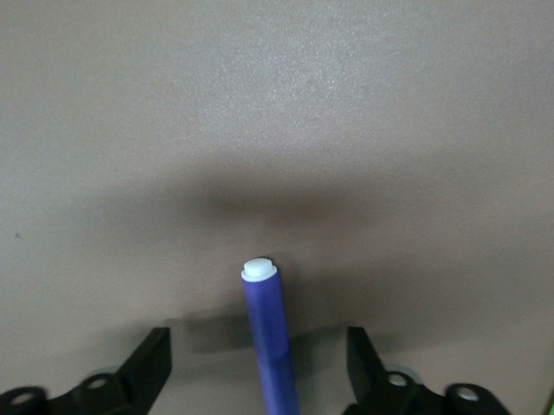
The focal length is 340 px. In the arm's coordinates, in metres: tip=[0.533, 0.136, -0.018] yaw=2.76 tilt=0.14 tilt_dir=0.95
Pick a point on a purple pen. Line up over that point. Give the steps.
Purple pen: pixel (269, 341)
Going straight down, the gripper lands at: (258, 337)
Offset right in the picture ≈ 0.006 m
Offset up in the picture ≈ 0.013 m
Picture right, in the arm's axes = (cos(yaw), sin(yaw)) = (cos(2.76), sin(2.76)) = (-0.928, 0.372)
Picture up, in the arm's axes = (-sin(yaw), cos(yaw)) = (-0.372, -0.928)
Move = offset right * picture right + offset up * picture up = 0.006 * (-0.928, 0.372) + 0.013 * (-0.372, -0.928) = (-0.010, -0.010) m
Target = tip + move = (0.533, 0.136) + (-0.010, -0.010) = (0.523, 0.126) m
Distance to move = sqrt((-0.010)^2 + (-0.010)^2) = 0.014 m
Lined up before moving (within 0.02 m)? 0.014 < 0.02, so yes
